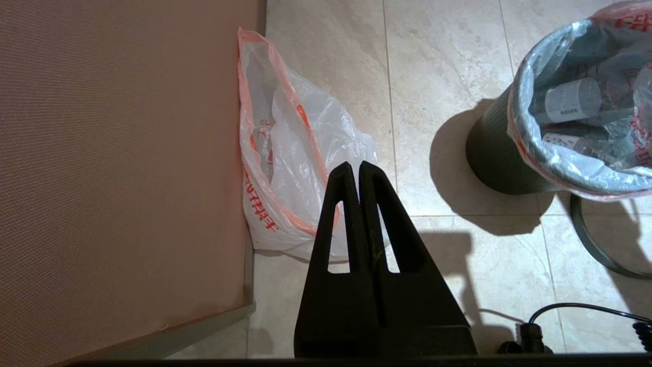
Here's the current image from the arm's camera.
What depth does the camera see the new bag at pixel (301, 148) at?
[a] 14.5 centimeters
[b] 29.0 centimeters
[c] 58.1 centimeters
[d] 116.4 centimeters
c
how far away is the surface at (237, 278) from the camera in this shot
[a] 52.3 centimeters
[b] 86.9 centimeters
a
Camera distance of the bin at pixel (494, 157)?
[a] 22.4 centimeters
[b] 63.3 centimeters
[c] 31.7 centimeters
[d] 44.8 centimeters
b
